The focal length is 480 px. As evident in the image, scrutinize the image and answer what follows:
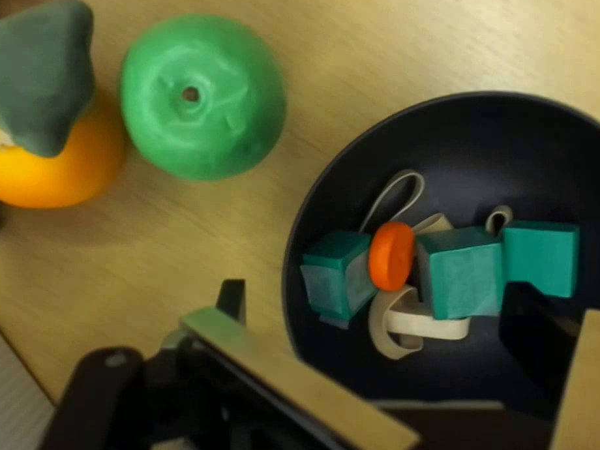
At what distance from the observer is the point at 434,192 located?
0.270 meters

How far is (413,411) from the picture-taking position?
0.085m

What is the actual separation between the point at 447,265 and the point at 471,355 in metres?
0.069

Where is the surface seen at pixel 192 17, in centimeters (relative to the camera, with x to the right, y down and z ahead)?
(-4.7, -8.9, 20.6)

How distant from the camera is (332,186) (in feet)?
0.768

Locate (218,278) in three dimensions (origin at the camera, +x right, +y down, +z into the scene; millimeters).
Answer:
(-49, 32, 285)

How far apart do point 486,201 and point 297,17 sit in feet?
0.472

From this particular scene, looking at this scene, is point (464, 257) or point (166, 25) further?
point (464, 257)

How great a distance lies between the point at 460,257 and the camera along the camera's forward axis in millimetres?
248

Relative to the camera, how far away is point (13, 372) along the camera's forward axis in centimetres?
28.4

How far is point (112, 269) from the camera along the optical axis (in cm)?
28.5

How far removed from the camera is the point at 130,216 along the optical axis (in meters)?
0.279

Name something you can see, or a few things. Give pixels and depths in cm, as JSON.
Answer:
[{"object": "green apple", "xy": [203, 96], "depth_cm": 19.6}, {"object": "orange disc", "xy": [391, 257], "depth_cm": 24.7}, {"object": "teal blocks", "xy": [541, 257], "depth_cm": 24.7}, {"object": "black bowl", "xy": [512, 142], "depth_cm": 24.5}]

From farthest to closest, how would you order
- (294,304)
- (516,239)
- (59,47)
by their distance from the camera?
(516,239)
(294,304)
(59,47)

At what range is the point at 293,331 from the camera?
8.80 inches

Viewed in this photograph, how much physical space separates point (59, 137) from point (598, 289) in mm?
265

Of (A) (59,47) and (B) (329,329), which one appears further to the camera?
(B) (329,329)

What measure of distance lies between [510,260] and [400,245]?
0.192 ft
